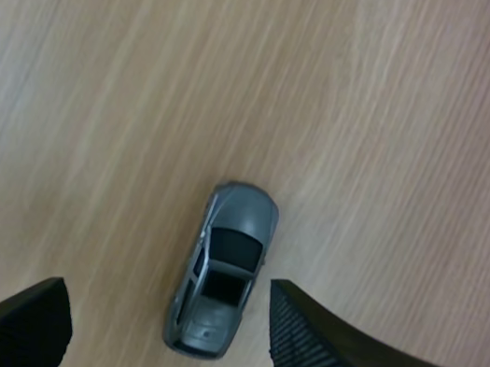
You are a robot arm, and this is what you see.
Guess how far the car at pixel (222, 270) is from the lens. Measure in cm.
13.2 centimetres
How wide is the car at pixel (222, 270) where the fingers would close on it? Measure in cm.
2.5 centimetres
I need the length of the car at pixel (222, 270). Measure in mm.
68 millimetres
